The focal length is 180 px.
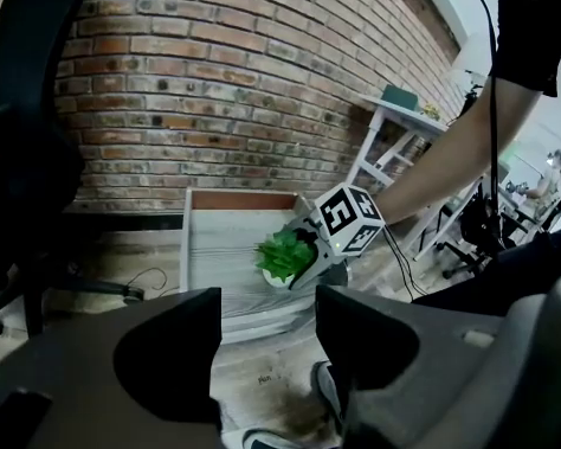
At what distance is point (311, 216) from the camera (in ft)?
0.934

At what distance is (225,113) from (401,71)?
89.8cm

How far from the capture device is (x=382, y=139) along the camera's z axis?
2.929ft

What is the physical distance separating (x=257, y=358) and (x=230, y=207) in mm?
494

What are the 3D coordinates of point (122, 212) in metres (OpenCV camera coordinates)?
(-0.677, -0.030, 0.618)

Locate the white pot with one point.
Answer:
[273, 280]

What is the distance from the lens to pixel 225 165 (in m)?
0.667

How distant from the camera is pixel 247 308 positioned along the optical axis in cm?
31.5

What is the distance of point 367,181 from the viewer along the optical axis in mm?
1116

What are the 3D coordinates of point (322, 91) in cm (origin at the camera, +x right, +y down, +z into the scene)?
(17.3, -51.6, 58.4)

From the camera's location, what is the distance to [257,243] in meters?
0.431

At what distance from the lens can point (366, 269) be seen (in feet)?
3.229

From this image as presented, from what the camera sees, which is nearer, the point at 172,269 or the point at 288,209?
the point at 288,209

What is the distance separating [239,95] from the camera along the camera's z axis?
0.496 m

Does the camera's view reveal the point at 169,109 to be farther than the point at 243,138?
No

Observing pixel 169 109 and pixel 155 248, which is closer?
pixel 169 109

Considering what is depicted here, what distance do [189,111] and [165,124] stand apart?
0.096 meters

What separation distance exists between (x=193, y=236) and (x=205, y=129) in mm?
391
